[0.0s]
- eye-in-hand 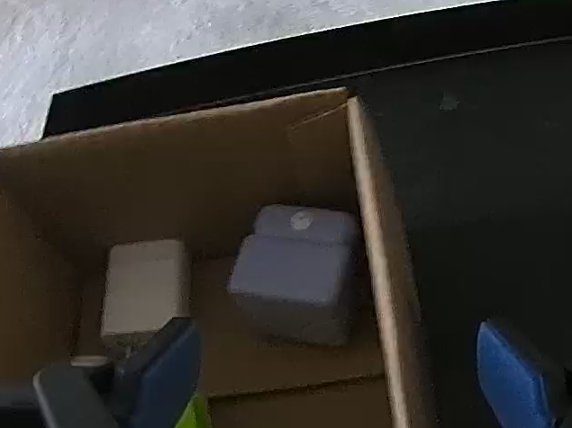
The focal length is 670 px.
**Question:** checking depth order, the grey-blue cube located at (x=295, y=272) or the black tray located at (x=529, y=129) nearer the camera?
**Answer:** grey-blue cube

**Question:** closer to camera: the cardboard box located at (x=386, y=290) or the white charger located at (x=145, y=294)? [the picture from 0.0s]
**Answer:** cardboard box

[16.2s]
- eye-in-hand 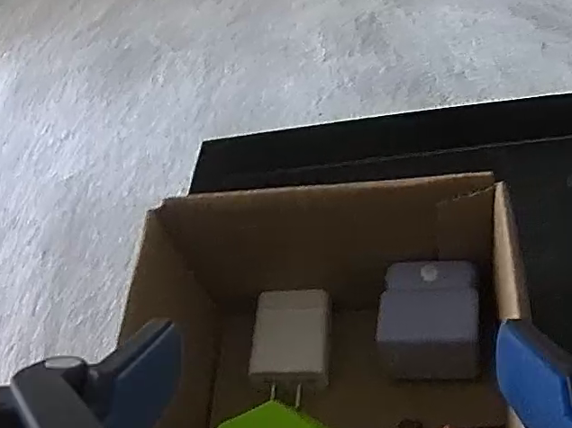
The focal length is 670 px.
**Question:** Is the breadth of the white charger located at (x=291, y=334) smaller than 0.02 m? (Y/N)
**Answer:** N

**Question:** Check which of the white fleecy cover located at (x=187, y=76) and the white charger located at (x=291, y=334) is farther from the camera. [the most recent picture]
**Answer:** white fleecy cover

